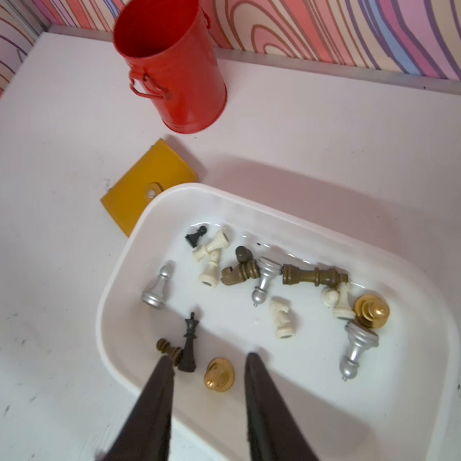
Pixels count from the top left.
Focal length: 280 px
the red cup separation from fingertips: 26.5 cm
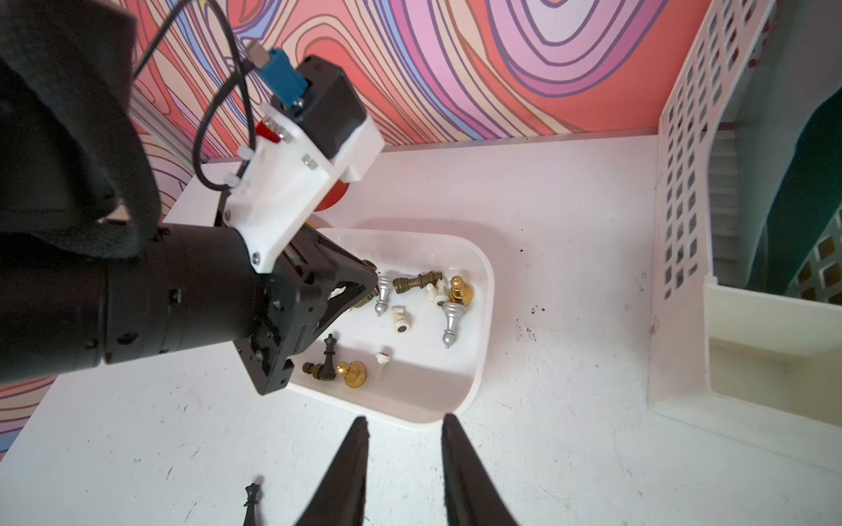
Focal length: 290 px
the small white pawn located at (399, 313) separation from fingertips: 24.6 cm
